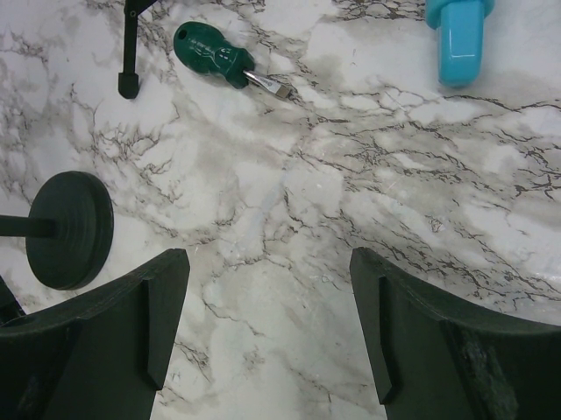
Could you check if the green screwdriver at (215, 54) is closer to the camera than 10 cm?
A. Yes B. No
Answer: B.
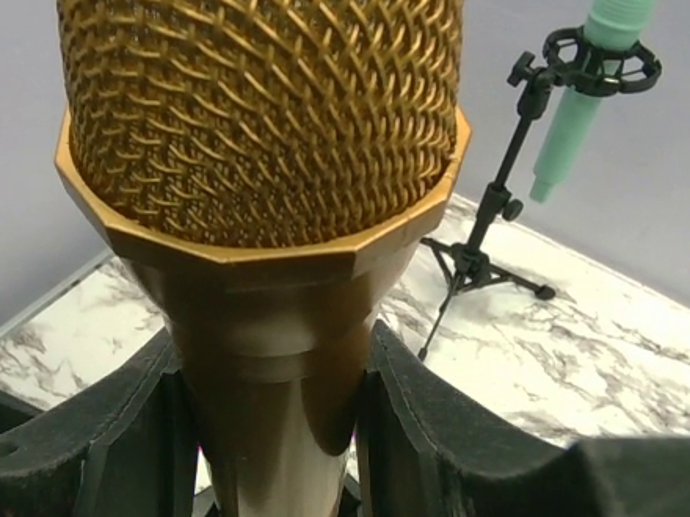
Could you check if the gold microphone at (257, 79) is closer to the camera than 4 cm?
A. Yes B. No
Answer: B.
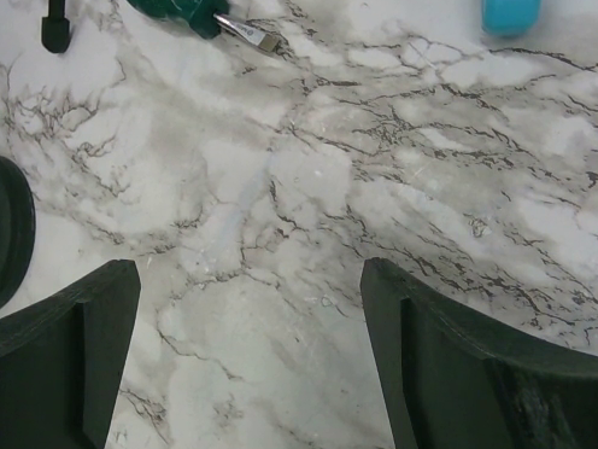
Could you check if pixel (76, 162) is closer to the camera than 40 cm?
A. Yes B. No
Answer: A.
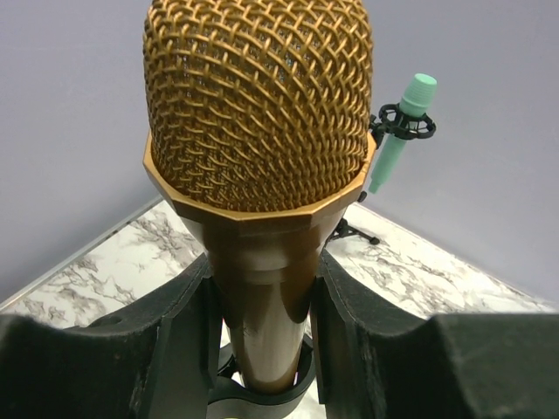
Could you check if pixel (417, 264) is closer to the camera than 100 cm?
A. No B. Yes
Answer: B.
